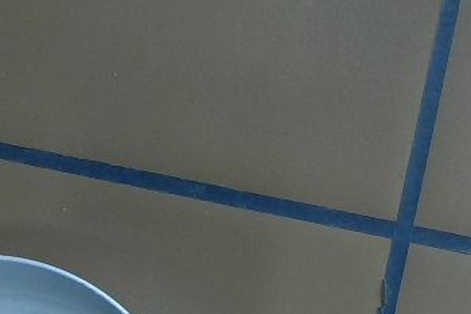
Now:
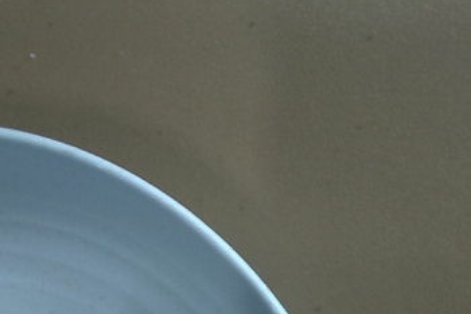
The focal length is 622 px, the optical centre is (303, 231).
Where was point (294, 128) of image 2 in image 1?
[193, 271]
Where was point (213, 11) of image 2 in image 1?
[161, 204]
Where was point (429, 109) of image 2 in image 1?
[260, 273]
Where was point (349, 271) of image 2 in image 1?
out of view
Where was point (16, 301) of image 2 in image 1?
out of view
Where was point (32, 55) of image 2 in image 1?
[64, 209]
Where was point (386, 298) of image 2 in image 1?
out of view
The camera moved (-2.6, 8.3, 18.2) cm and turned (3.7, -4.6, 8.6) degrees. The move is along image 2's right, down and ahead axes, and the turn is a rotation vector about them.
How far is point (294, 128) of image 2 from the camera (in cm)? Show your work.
Same point in image 1: (193, 271)
Lens distortion: small
Without the rotation = (193, 271) rotated by (-3.7, 4.6, -8.6) degrees = (253, 323)
Disparity in y = 323 - 128 = 195 px
Pixels from centre = 323 - 231 = 92 px
Depth = (focal length · move down - pixels from centre · move ahead) / disparity = (622 · 8.3 - 92 · 18.2) / 195 = (5162.6 - 1674.4) / 195 = 3488.2 / 195 = 17.9 cm
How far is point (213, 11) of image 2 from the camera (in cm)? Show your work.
Same point in image 1: (161, 204)
Lens distortion: small
Without the rotation = (161, 204) rotated by (-3.7, 4.6, -8.6) degrees = (213, 262)
Disparity in y = 262 - 11 = 251 px
Pixels from centre = 262 - 231 = 31 px
Depth = (focal length · move down - pixels from centre · move ahead) / disparity = (622 · 8.3 - 31 · 18.2) / 251 = (5162.6 - 564.2) / 251 = 4598.4 / 251 = 18.3 cm
